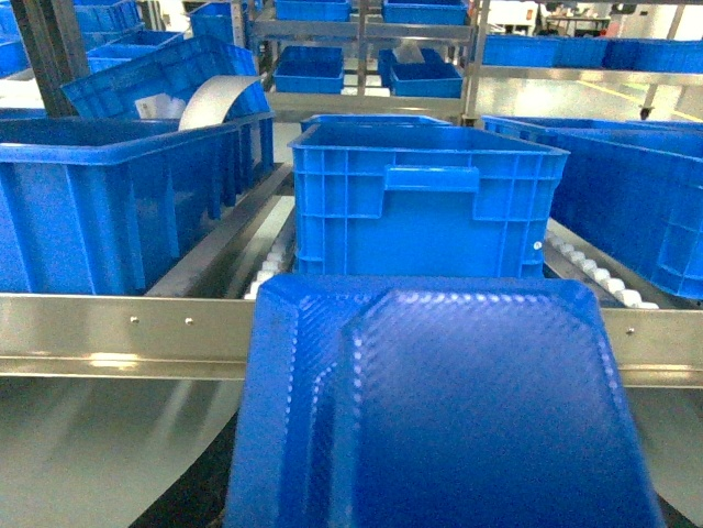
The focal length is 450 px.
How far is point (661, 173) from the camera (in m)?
0.543
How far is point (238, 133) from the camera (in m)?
0.877
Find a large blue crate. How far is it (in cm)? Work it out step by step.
Location: (397, 198)
Endpoints: (297, 198), (551, 202)
Span in pixels = sqrt((551 - 297)**2 + (202 - 198)**2) = 254 px
Real span ~ 28.9 cm
Depth = focal length * real span / span in pixels = 450 * 28.9 / 254 = 51.2 cm
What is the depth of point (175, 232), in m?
0.568
